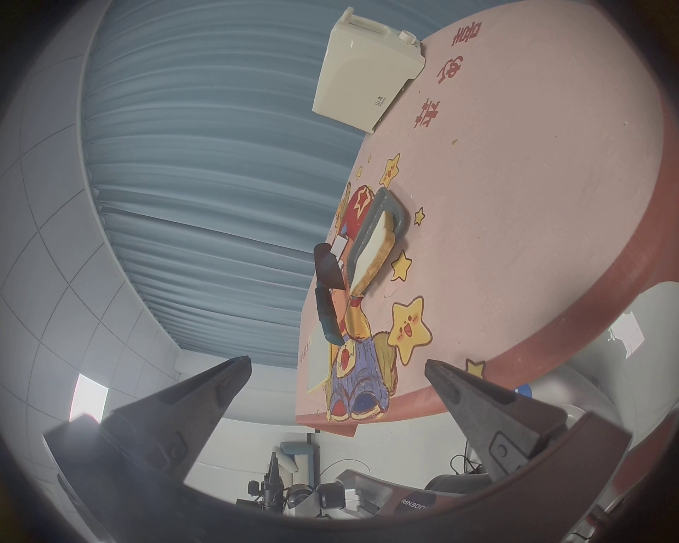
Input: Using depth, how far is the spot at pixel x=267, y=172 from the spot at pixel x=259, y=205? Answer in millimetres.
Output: 221 mm
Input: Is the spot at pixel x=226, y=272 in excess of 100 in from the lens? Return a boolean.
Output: False
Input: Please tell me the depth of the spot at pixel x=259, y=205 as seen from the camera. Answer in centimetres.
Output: The depth is 104.8 cm.
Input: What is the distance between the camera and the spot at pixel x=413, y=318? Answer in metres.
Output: That's 0.162 m.
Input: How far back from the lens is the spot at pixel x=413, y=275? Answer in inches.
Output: That's 6.9 in.
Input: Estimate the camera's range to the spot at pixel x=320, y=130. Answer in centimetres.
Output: Depth: 78.3 cm.
